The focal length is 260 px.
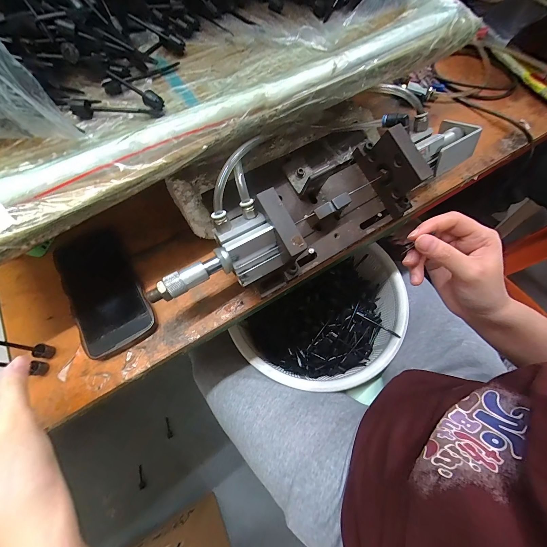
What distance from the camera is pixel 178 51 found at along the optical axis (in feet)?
1.018

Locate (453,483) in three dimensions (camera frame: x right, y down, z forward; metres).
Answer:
(0.127, 0.147, 0.184)

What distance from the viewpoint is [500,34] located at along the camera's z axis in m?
0.507

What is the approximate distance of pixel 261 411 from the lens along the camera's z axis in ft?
1.347

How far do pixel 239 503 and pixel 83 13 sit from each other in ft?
3.782

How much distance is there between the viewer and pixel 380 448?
32.3 cm

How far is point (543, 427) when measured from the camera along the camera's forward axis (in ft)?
0.635

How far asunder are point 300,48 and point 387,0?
12.7cm

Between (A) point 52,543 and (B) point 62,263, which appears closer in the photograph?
(A) point 52,543

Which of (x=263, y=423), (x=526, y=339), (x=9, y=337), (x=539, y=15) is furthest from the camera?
(x=539, y=15)

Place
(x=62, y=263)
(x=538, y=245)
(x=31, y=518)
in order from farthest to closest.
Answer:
(x=538, y=245), (x=62, y=263), (x=31, y=518)

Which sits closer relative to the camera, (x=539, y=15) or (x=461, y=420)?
(x=461, y=420)

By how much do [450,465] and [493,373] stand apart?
26.9cm

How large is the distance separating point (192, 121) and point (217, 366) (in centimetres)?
37.9

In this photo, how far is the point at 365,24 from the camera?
336mm

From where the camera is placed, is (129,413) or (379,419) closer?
(379,419)

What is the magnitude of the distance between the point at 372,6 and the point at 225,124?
0.938ft

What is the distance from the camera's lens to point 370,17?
33.0 cm

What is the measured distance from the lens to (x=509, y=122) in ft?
1.537

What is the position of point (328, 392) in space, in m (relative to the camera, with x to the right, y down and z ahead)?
(0.093, 0.201, 0.441)

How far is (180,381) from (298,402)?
0.684 meters

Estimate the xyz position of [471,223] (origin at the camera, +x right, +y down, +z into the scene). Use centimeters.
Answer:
(18.3, -4.6, 24.2)

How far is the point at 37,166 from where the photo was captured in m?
0.219
